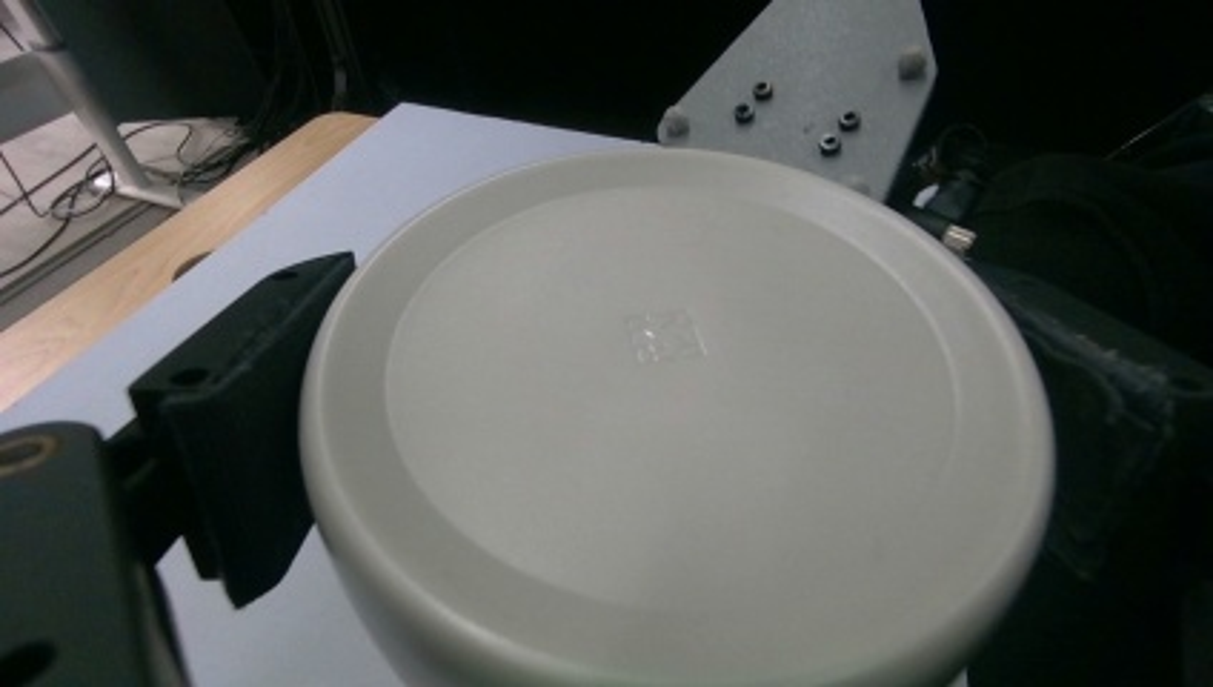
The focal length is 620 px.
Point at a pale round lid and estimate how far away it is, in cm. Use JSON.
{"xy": [673, 416], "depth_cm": 7.0}
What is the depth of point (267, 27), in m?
1.482
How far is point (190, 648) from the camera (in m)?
0.259
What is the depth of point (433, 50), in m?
1.306
